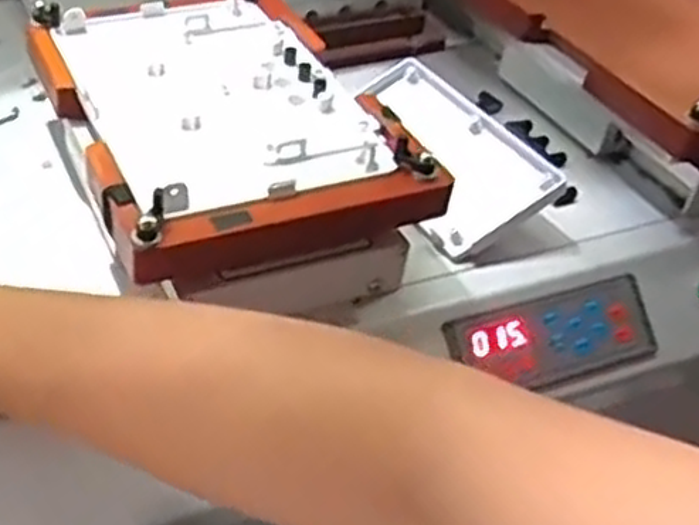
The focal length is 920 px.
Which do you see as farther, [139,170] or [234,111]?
[234,111]

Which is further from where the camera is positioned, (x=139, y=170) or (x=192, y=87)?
(x=192, y=87)

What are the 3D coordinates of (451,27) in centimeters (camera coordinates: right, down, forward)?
(7.3, -17.5, 69.5)

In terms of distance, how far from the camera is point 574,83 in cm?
58.7

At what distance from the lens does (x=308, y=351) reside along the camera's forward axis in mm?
302

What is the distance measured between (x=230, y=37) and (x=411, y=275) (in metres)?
0.171

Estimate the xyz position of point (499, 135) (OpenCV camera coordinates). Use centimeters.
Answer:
(8.2, -7.2, 53.3)

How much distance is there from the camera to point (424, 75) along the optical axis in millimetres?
568

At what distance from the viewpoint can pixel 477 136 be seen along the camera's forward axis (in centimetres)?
54.2

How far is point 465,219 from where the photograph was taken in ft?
1.784

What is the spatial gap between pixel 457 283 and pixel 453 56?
24.8 cm

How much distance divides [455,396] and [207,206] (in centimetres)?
15.9

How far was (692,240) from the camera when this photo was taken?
542 mm

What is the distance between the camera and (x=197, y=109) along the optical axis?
18.19 inches

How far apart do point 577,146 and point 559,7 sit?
3.53 inches

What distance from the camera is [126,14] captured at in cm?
52.3

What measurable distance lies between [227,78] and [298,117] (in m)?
0.046

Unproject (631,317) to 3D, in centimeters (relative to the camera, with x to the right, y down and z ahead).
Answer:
(14.3, 2.7, 51.5)

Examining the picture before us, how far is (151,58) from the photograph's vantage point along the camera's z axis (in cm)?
48.9
